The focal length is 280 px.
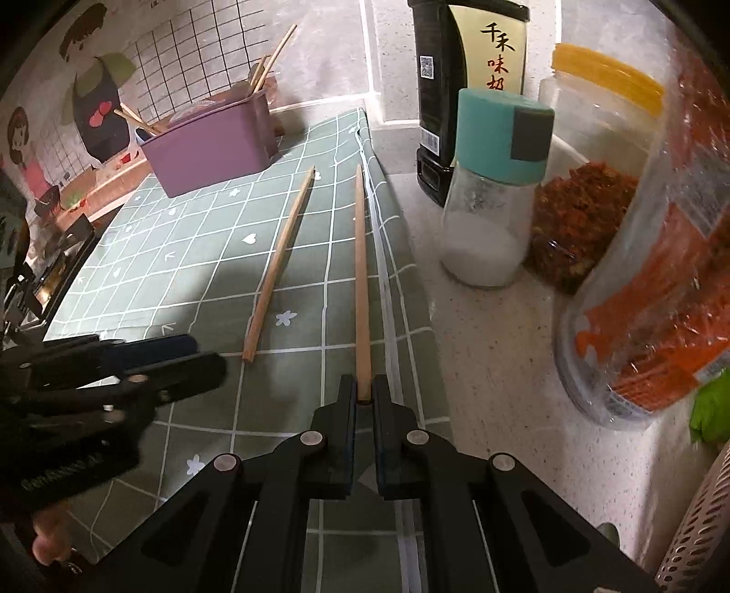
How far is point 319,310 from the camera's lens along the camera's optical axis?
0.17 meters

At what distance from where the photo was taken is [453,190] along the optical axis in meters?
0.15

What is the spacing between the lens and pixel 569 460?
0.327 ft

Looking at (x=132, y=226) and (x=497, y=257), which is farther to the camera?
(x=132, y=226)

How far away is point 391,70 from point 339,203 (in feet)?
0.48

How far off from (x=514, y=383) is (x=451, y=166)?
0.537ft

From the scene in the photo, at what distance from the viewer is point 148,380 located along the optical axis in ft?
0.26

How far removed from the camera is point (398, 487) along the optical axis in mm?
66

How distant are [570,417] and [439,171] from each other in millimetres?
199

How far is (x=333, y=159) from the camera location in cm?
29.6

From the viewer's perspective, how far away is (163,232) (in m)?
0.27

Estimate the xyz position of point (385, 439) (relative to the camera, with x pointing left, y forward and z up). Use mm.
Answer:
(-7, 79, -40)

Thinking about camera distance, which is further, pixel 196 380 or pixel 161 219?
pixel 161 219

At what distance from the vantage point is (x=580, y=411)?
0.371 ft

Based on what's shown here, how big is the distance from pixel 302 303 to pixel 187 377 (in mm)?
88

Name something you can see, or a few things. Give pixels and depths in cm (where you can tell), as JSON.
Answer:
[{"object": "perforated basket", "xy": [698, 525]}, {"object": "yellow-lidded jar", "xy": [589, 183], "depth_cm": 13.9}, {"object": "cloth", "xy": [221, 281], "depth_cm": 19.7}, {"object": "teal-capped salt shaker", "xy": [493, 196], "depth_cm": 12.4}, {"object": "red-labelled plastic jar", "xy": [662, 297]}, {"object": "dark sauce bottle", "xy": [453, 90]}]

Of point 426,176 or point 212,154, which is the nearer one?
point 426,176

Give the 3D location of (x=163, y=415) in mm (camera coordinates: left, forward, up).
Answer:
(126, 134, -67)
